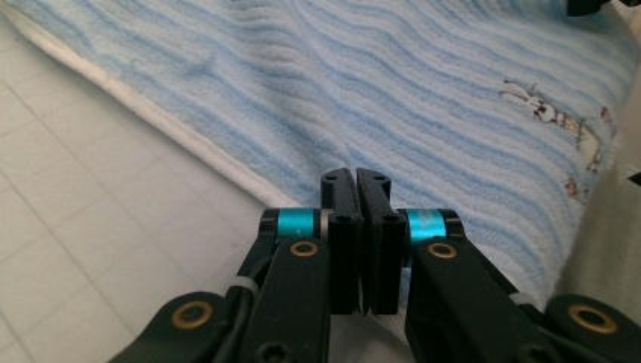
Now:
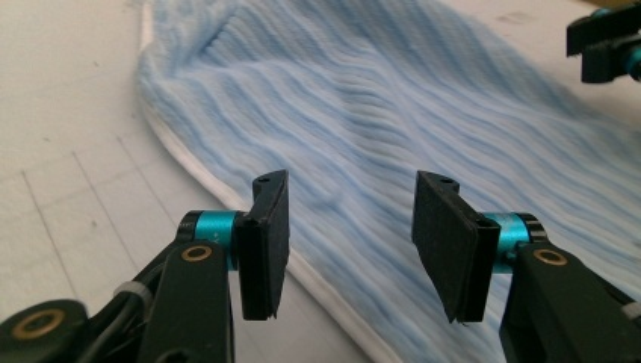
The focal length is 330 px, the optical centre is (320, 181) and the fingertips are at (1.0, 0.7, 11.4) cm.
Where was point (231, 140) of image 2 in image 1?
[96, 24]
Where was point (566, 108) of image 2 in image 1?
out of view
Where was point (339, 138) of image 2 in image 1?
[216, 15]
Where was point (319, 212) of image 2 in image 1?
[191, 78]
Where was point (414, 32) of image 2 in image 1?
out of view
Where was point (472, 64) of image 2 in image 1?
out of view
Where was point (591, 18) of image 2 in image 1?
out of view
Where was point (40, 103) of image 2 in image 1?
out of view
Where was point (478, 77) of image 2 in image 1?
out of view
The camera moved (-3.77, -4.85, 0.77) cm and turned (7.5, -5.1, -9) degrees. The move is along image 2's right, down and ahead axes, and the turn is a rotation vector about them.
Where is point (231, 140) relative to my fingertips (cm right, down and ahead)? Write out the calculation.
Match in image 1: (96, 24)
Lens distortion: small
Without the rotation = (96, 24) rotated by (-7.5, 5.1, 9) degrees = (168, 53)
Shift in y = 53 − 140 = -87 px
Pixels from centre = 53 − 181 = -128 px
Depth = (focal length × move down − pixels from centre × move ahead) ÷ shift = (330 × (-4.85) − (-128) × 0.77) ÷ (-87) = (-1600.5 − (-98.56)) ÷ (-87) = -1501.94 ÷ (-87) = 17.3 cm
Right of the camera = (x − centre x) × depth ÷ focal length = (231 − 320) × 17.3 ÷ 330 = -4.7 cm
Down from the camera = (y − centre y) × depth ÷ focal length = (140 − 181) × 17.3 ÷ 330 = -2.1 cm
From the fingertips = (right, down, depth) − fingertips = (-4.7, -2.1, 17.3) − (1.0, 0.7, 11.4) = (-5.7, -2.8, 5.9) cm
Between the fingers? no
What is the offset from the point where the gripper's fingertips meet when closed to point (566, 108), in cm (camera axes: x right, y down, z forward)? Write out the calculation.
Match in image 1: out of view, so can't triangulate
Depth ≈ 22.8 cm
Right of the camera ≈ 17.2 cm
Down from the camera ≈ -5.1 cm
From the fingertips = (right, down, depth) − fingertips = (17.2, -5.1, 22.8) − (1.0, 0.7, 11.4) = (16.2, -5.8, 11.4) cm
Between the fingers? no
